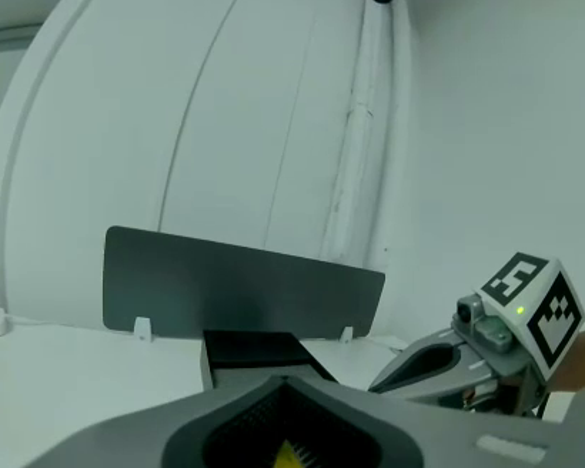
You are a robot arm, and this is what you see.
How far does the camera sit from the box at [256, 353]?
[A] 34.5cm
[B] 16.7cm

A

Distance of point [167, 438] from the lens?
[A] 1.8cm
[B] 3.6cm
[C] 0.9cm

B

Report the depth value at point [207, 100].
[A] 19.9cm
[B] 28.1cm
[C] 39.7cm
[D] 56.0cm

D

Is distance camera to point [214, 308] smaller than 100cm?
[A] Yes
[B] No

A

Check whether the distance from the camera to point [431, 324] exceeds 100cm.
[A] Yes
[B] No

B

